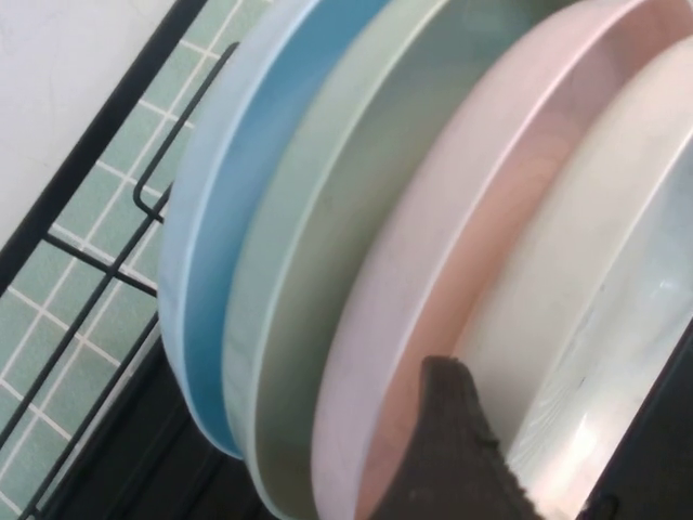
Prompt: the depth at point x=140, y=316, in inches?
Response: around 15.6 in

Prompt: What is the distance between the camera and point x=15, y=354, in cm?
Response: around 42.4 cm

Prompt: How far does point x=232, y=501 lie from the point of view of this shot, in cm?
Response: around 33.1 cm

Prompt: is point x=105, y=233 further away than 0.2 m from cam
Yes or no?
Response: yes

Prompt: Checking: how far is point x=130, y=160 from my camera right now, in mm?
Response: around 443 mm

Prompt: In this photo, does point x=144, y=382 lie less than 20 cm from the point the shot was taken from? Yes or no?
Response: no

